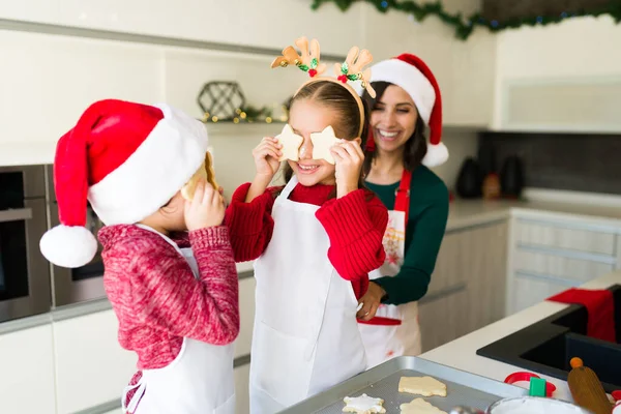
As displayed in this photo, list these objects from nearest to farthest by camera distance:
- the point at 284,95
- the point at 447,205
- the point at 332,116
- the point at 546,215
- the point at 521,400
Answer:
the point at 521,400
the point at 332,116
the point at 447,205
the point at 284,95
the point at 546,215

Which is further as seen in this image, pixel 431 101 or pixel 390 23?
pixel 390 23

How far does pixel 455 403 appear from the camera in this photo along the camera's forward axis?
975mm

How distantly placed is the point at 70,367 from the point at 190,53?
1.13 m

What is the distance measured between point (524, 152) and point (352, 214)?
10.2 ft

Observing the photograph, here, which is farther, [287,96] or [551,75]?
[551,75]

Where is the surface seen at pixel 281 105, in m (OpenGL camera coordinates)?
(-0.13, 0.43, -2.69)

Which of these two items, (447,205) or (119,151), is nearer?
(119,151)

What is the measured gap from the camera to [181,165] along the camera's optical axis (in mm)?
925

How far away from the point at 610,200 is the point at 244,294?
2.34 metres

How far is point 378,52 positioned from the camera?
115 inches

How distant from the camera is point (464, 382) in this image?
1.04 m

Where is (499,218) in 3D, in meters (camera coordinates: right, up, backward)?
(1.02, -0.06, -3.39)

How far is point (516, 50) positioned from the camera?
3.59 metres

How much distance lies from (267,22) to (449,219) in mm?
1324

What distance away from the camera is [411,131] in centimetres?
178

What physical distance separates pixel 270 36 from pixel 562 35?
1.80m

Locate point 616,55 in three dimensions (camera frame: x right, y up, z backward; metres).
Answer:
(1.56, 0.77, -3.22)

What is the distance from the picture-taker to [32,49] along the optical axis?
1.91 m

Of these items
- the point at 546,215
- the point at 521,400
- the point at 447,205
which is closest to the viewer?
the point at 521,400

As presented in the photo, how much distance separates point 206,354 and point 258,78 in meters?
1.78

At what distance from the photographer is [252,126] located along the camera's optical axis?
2.51m

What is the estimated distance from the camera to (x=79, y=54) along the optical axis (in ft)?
6.64
